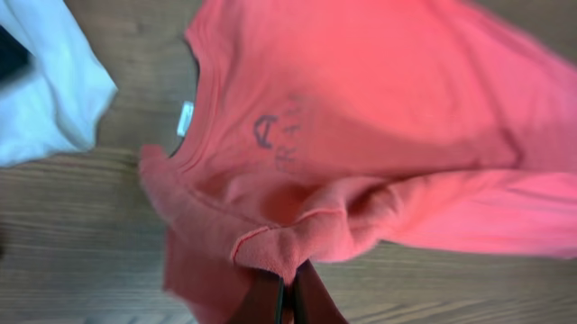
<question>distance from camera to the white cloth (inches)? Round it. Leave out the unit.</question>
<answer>9</answer>
